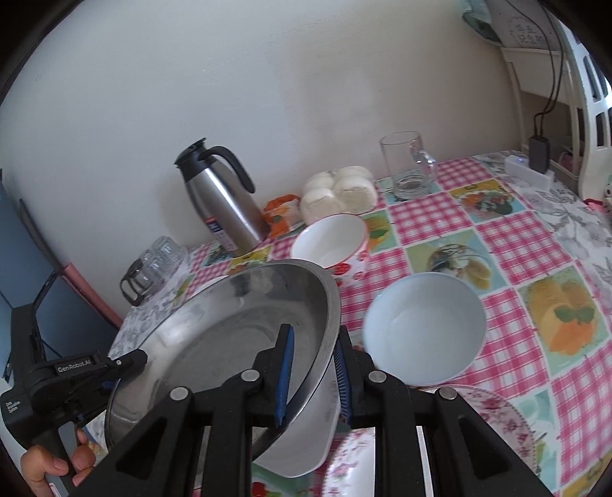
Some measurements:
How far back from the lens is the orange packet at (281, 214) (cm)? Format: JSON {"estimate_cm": 48.6}
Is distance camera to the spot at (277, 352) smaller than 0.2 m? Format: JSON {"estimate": true}
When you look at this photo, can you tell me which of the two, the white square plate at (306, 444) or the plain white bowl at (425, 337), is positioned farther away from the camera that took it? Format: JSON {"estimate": "plain white bowl"}
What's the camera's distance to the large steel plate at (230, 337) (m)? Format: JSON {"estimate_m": 0.189}
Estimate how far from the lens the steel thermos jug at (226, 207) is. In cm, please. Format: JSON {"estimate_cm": 46.5}
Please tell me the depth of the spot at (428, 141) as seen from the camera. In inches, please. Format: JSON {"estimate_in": 18.1}
